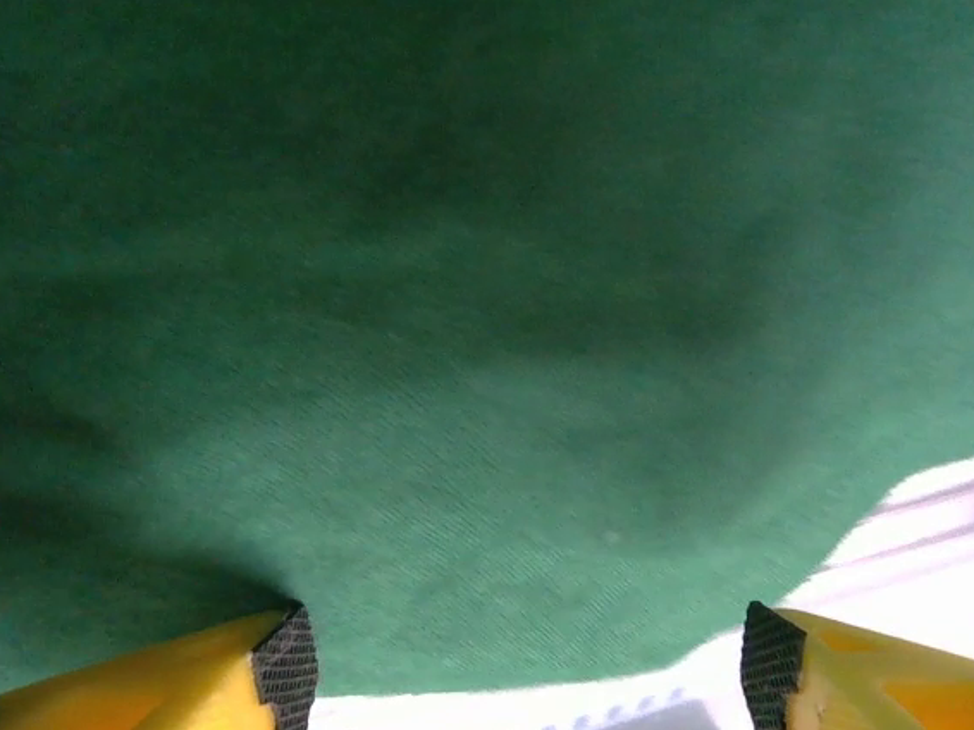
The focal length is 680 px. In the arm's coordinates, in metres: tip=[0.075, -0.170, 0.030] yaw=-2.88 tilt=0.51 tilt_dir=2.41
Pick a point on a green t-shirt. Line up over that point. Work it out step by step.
Green t-shirt: at (480, 324)
Spot straight below the gripper: (498, 553)
Offset right in the picture: about 0.002 m
Offset up in the picture: about 0.040 m
Picture right, in the arm's axes = (cos(yaw), sin(yaw)) = (cos(-2.88), sin(-2.88)) = (-0.966, -0.259)
Picture up, in the arm's axes = (-sin(yaw), cos(yaw)) = (0.259, -0.966)
Move = offset right * picture right + offset up * picture up = 0.002 * (-0.966, -0.259) + 0.040 * (0.259, -0.966) = (0.008, -0.039) m
Goal = tip + move = (0.075, -0.170) + (0.008, -0.039) = (0.083, -0.209) m
Length of the move = sqrt(0.008^2 + (-0.039)^2) = 0.040 m
Lined up before the move (within 0.02 m)? 0.040 >= 0.02, so no
